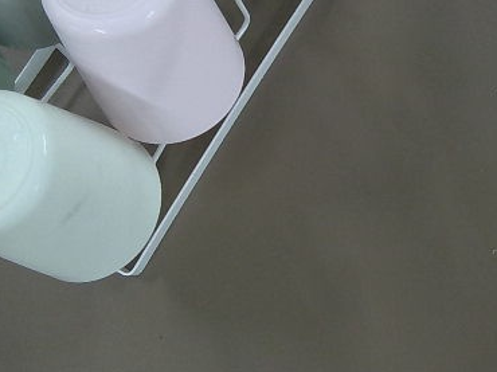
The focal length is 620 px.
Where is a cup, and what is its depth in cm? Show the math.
Location: (19, 177)
Edges: (8, 260), (66, 112)
Size in pixels = √((66 − 8)² + (260 − 112)²) = 159 px
Physical size ≈ 6.2 cm
Distance from the camera = focal length × physical size / size in pixels = 620 × 6.2 / 159 = 24.2 cm
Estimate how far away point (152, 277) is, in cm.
37.8
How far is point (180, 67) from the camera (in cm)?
26.4
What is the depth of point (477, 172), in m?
0.376
